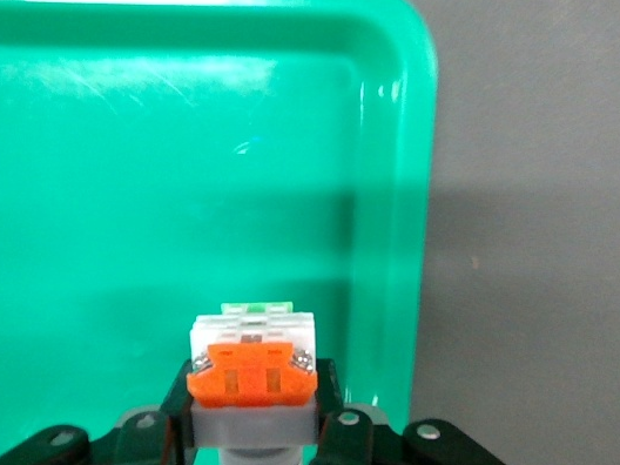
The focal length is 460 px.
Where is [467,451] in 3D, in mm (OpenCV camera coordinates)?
(36, 50, 105)

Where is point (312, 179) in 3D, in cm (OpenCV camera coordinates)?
(0.1, -2.5, 21.1)

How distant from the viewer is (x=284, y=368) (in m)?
0.13

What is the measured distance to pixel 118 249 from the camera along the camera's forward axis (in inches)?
8.31

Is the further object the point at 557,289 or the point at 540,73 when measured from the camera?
the point at 557,289

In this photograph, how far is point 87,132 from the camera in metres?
0.20

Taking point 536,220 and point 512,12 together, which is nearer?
point 512,12

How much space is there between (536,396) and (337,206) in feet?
0.51

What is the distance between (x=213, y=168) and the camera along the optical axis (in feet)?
0.68

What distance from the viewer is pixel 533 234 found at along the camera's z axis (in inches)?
9.03

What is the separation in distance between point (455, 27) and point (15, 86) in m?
0.19

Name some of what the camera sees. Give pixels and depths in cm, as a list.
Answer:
- orange-red square [251, 371]: 13.0 cm

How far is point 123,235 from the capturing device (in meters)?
0.21

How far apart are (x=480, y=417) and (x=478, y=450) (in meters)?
0.17

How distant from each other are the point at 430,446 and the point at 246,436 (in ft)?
0.18

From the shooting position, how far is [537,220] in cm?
22.7

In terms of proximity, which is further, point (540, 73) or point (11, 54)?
point (540, 73)

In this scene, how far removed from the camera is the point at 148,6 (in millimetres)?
169
